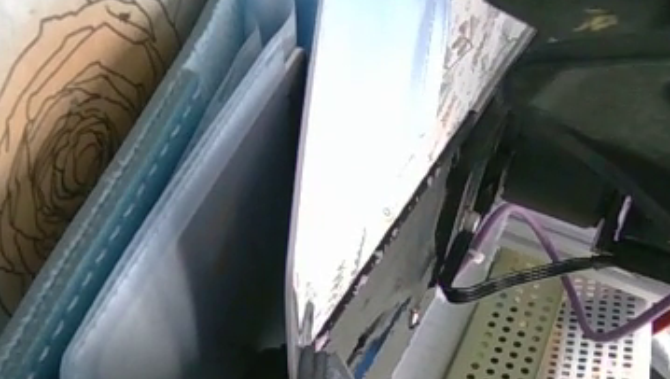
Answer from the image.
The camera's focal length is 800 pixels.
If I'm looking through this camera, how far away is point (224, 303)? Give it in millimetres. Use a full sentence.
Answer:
Seen from the camera, point (224, 303) lies at a depth of 111 mm.
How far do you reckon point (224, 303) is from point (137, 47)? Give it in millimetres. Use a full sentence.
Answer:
The vector from point (224, 303) to point (137, 47) has a length of 36 mm.
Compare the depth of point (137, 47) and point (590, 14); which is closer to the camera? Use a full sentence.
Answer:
Of the two, point (137, 47) and point (590, 14), the one nearest the camera is point (137, 47).
